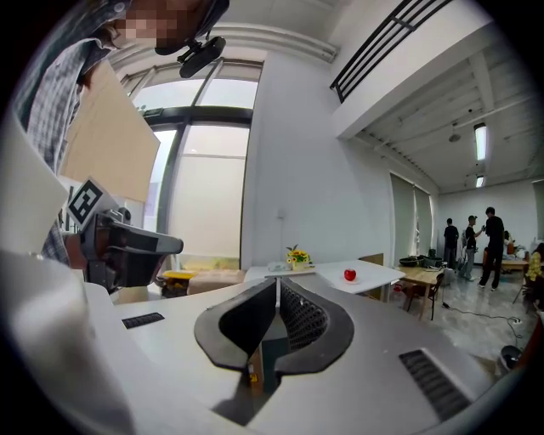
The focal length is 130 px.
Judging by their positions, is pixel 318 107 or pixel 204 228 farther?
pixel 318 107

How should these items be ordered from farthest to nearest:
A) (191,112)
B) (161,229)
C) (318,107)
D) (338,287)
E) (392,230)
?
(392,230) → (318,107) → (191,112) → (161,229) → (338,287)

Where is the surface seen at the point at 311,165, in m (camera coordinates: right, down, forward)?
(0.407, -0.599, 1.418)

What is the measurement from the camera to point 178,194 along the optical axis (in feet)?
4.420

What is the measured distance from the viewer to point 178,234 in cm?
131.1

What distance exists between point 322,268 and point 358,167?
1517 millimetres

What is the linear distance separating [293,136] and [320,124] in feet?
1.747

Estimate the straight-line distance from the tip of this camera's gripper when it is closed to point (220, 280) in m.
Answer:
0.948

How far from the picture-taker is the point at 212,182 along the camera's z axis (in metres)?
1.455

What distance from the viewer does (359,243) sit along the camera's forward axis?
1.516m

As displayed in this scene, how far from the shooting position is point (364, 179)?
1637mm

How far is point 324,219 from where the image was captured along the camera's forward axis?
139.8 centimetres

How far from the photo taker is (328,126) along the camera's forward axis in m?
1.565

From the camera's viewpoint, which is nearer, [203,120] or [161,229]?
[161,229]

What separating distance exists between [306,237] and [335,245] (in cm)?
39.9

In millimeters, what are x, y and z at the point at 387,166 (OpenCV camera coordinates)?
(2062, -923, 1870)

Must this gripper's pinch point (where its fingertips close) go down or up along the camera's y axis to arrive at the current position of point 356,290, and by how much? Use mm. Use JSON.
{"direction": "down", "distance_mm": 371}

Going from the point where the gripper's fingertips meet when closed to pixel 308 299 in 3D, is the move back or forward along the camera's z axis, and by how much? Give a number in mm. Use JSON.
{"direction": "back", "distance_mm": 37}

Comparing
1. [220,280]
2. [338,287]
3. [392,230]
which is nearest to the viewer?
[338,287]

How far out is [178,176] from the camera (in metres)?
1.362

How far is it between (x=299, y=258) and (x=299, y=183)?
78.5 cm

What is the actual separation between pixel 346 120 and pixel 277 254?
1.905 meters

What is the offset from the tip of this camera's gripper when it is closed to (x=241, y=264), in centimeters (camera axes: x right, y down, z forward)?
(-31.8, 39.9, 102.3)

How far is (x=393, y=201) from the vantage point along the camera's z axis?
1773 millimetres

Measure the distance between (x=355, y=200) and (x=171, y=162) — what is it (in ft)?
8.065

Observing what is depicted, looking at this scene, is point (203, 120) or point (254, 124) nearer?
point (254, 124)

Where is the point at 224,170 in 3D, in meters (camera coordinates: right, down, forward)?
(-0.656, -0.581, 1.503)
